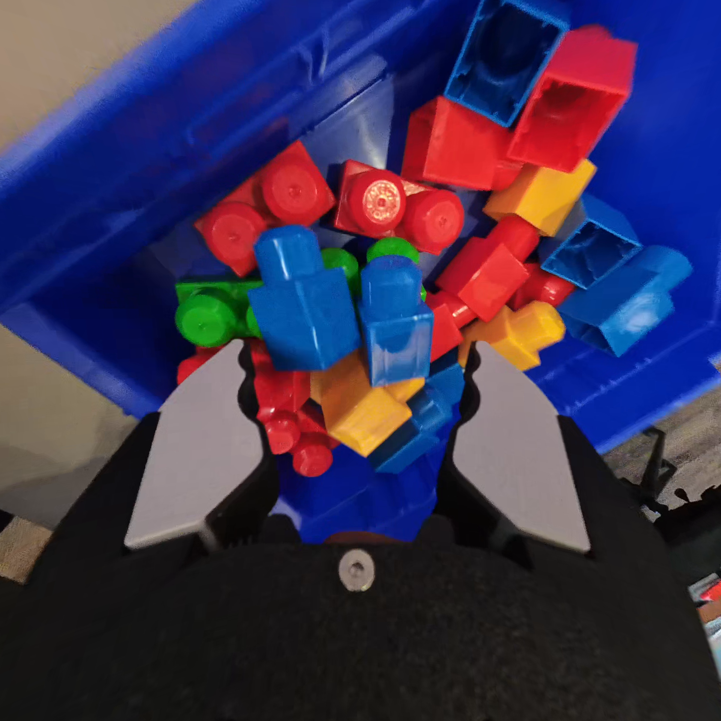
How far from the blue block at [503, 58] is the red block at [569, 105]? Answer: 37 mm.
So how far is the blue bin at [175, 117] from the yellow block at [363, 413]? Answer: 130 mm.
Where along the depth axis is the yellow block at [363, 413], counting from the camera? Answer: 158 mm.
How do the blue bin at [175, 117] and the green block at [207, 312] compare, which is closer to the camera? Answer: The blue bin.
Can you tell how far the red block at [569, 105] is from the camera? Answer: 135 mm.
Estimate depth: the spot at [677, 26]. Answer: 116 mm.
